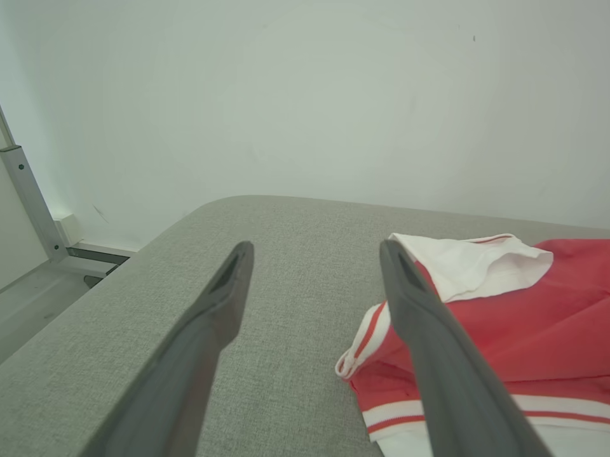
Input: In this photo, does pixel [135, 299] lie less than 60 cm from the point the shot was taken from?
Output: Yep.
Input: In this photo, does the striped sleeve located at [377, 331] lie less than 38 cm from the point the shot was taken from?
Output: Yep.
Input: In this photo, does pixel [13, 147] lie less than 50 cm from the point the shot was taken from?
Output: Nope.
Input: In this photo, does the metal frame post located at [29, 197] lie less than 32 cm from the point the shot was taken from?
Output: Nope.
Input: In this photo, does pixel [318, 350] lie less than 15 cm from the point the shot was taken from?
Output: Nope.
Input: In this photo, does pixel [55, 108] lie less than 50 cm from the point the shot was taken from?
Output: Nope.
